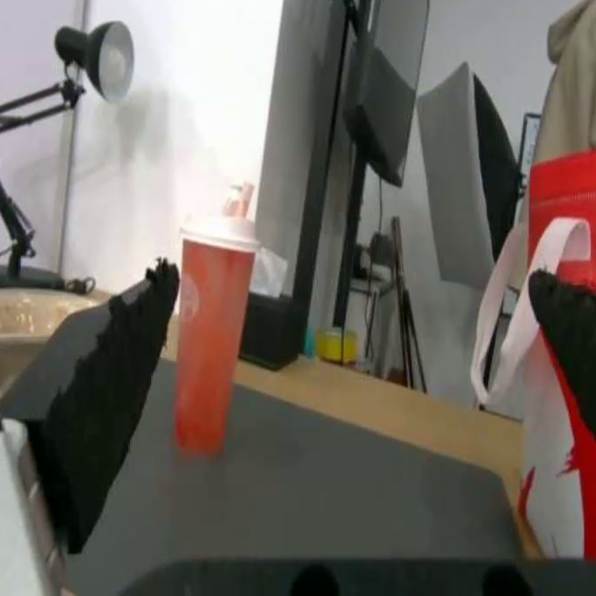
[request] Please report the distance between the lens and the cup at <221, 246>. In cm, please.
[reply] 42.5
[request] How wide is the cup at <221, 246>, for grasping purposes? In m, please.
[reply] 0.064
